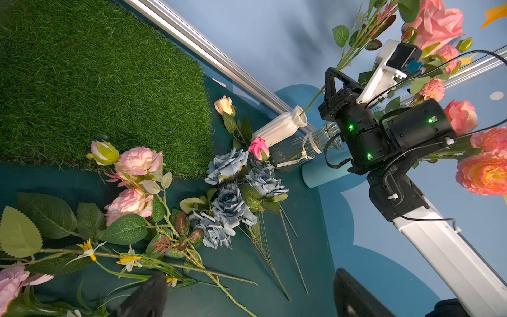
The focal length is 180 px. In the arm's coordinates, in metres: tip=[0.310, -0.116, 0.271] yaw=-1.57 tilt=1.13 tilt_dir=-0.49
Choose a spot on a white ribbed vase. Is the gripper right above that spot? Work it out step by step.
White ribbed vase: at (277, 129)
Spot straight below the gripper: (138, 267)
Gap right in the image ≈ 0.230 m
Gap up in the image ≈ 0.291 m
Image right, in the arm's axes = (cos(yaw), sin(yaw)) = (cos(-1.57), sin(-1.57)) = (0.001, -1.000)
Image up, in the arm's axes = (-sin(yaw), cos(yaw)) = (1.000, 0.001)
Move = gap right × image right + gap up × image up = 0.230 × (0.001, -1.000) + 0.291 × (1.000, 0.001) = (0.291, -0.230) m
New position = tip + move = (0.310, -0.116) + (0.291, -0.230) = (0.601, -0.346) m
Length of the move = √(0.291² + (-0.230)²) = 0.371 m
Lined up (within 0.02 m)? 0.371 ≥ 0.02, so no
